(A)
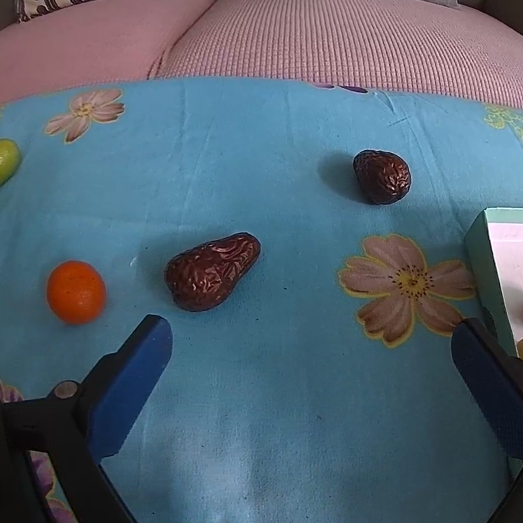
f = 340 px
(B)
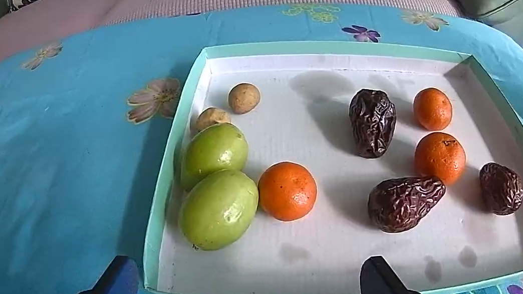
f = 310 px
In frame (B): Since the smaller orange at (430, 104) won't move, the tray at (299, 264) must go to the right in the image to meet it.
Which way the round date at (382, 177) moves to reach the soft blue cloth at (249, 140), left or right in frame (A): left.
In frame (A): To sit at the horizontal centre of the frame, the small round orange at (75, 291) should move right.
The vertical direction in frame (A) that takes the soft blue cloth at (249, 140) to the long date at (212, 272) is down.
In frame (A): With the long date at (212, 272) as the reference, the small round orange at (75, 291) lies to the left in the picture.
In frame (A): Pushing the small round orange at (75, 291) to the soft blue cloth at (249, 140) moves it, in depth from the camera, farther
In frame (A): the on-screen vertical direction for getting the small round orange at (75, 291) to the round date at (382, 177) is up
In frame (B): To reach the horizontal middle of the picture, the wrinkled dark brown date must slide left.
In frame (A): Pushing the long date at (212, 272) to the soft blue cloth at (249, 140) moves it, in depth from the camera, farther
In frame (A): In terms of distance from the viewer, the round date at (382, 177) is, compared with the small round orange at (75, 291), farther.
